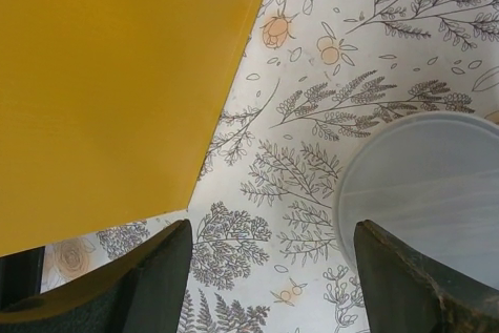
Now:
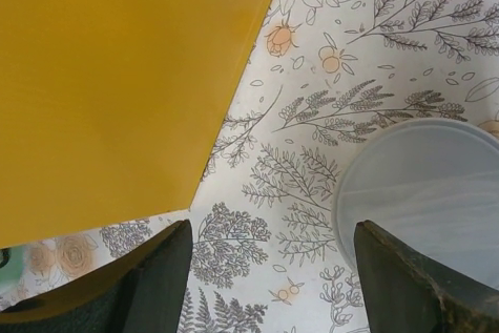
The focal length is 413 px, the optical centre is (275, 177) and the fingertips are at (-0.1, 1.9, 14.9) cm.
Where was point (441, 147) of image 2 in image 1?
[449, 143]
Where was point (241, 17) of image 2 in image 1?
[235, 9]
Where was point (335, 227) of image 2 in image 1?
[337, 226]
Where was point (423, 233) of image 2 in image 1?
[431, 235]
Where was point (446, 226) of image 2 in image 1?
[456, 226]
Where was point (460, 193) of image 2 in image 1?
[470, 192]
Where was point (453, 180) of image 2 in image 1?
[462, 177]
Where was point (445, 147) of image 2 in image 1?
[454, 143]
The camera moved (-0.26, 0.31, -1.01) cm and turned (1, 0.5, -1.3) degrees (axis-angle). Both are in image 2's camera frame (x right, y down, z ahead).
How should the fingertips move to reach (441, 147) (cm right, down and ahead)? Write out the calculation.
In image 1: (449, 143)
Lens distortion: small
Corrected for the turn = (449, 143) rotated by (-1, -0.5, 1.3) degrees = (445, 154)
Disparity in y = 154 - 147 = 7 px, too small to triangulate
Estimated depth ~ 15.4 cm
Right of the camera = (x - centre x) * depth / focal length = (441 - 275) * 15.4 / 413 = 6.2 cm
Down from the camera = (y - centre y) * depth / focal length = (147 - 177) * 15.4 / 413 = -1.1 cm
From the fingertips = (right, down, depth) - fingertips = (6.2, -1.1, 15.4) - (-0.1, 1.9, 14.9) = (6.3, -3.0, 0.5) cm
Would the fingertips close on that exact spot? no
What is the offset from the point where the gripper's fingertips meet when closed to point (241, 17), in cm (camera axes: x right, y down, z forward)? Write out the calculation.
In image 1: (235, 9)
Lens distortion: small
Corrected for the turn = (235, 9) rotated by (-1, -0.5, 1.3) degrees = (235, 16)
Disparity in x = 235 - 241 = -6 px, too small to triangulate
Estimated depth ~ 24.3 cm
Right of the camera = (x - centre x) * depth / focal length = (241 - 275) * 24.3 / 413 = -2.0 cm
Down from the camera = (y - centre y) * depth / focal length = (17 - 177) * 24.3 / 413 = -9.4 cm
From the fingertips = (right, down, depth) - fingertips = (-2.0, -9.4, 24.3) - (-0.1, 1.9, 14.9) = (-1.9, -11.3, 9.4) cm
Would the fingertips close on that exact spot? no
